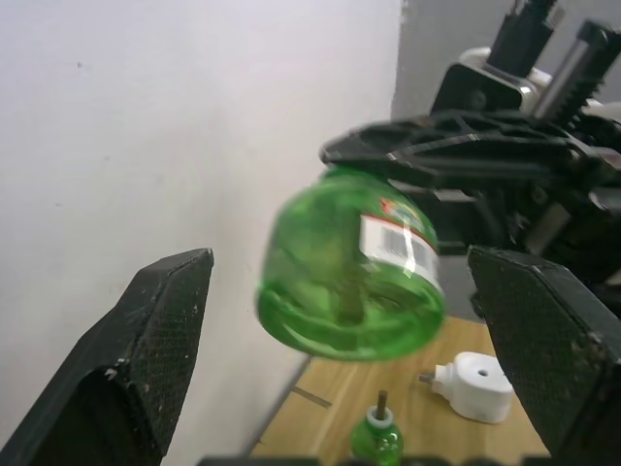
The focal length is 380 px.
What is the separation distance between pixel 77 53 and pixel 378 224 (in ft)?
0.497

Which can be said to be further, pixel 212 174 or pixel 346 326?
pixel 212 174

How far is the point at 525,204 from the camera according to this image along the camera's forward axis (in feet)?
0.435

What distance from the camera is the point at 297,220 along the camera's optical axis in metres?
0.097

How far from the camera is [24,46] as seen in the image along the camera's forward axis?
0.140m

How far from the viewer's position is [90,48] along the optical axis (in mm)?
164

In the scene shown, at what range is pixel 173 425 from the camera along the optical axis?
2.83 inches

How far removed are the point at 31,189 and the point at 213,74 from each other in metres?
0.132

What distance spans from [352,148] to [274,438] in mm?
317

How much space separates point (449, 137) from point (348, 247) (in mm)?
48

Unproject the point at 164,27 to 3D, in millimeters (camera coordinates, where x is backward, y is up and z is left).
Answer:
(-199, 107, 77)

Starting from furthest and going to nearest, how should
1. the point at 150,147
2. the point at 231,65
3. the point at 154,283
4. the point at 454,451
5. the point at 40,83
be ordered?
the point at 454,451 → the point at 231,65 → the point at 150,147 → the point at 40,83 → the point at 154,283

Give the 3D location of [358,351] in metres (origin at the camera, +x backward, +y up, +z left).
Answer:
(-0.095, -0.030, -0.012)

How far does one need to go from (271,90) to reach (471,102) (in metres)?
0.183

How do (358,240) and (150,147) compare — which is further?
(150,147)

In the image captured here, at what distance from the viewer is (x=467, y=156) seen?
10.7 cm

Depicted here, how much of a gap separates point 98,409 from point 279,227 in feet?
0.183

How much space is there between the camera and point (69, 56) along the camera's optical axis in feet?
0.511

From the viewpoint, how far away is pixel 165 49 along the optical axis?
0.201 meters

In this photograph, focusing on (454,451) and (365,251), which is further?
(454,451)

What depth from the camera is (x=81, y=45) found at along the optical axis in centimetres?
15.9

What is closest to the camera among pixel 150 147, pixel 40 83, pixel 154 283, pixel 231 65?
pixel 154 283

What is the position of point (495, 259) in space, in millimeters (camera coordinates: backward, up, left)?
(-91, -7, -44)
